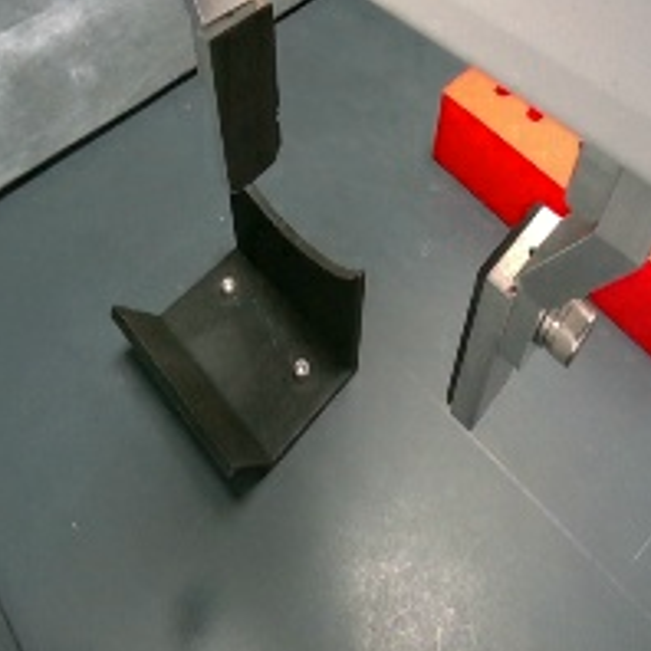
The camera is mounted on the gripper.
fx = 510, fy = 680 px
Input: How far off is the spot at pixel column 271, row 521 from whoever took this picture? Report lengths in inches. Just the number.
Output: 11.7
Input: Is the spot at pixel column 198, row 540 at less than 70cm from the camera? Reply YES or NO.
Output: YES
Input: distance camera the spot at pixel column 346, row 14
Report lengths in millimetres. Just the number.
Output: 559
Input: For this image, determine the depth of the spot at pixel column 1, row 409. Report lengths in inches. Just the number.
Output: 12.9
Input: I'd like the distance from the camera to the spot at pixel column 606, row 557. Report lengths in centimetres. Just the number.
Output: 29.0
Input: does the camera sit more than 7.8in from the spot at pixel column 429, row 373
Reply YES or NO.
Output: YES
